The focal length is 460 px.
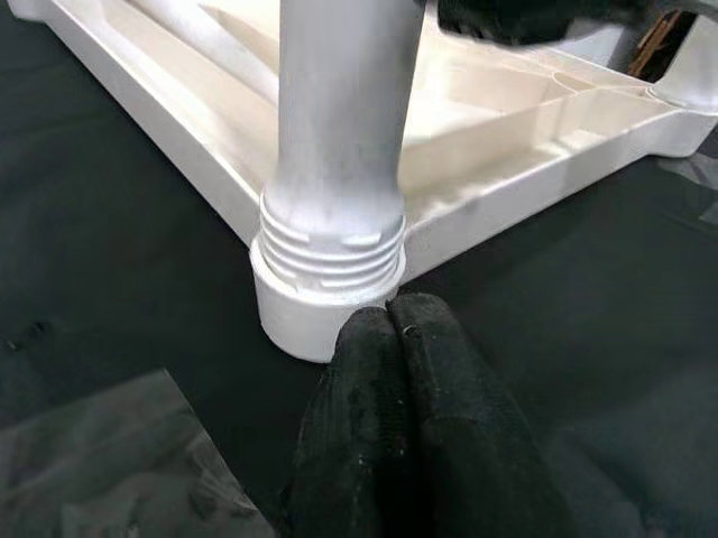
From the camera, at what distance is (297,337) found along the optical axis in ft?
0.533

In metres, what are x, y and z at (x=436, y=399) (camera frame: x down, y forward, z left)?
(0.018, 0.062, -0.010)

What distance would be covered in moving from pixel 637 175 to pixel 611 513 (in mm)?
281

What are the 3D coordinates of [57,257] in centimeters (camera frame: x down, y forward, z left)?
(-0.4, 20.1, 13.3)

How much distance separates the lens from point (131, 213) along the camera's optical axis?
9.02 inches

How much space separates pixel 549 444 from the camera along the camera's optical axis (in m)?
0.166

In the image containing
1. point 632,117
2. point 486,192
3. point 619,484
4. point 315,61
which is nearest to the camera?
point 315,61

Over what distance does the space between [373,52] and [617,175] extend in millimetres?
304

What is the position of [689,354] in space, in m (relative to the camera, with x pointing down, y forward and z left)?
(0.040, 0.210, -0.150)

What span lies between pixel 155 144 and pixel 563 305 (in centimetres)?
24.3

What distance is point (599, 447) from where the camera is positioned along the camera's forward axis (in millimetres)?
167

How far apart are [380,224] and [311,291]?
0.103ft

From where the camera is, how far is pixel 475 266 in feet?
0.760

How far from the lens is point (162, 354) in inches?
6.64

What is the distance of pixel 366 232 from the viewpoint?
0.141 m

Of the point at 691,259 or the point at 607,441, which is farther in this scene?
the point at 691,259

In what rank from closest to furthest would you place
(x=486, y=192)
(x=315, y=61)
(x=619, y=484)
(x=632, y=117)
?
(x=315, y=61) < (x=619, y=484) < (x=486, y=192) < (x=632, y=117)

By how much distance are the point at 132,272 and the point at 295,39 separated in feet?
0.441

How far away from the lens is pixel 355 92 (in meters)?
0.114

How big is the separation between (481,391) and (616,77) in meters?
0.383

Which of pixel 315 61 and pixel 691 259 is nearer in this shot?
pixel 315 61

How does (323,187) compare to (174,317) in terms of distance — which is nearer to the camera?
(323,187)

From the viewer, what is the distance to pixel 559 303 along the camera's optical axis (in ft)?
0.731
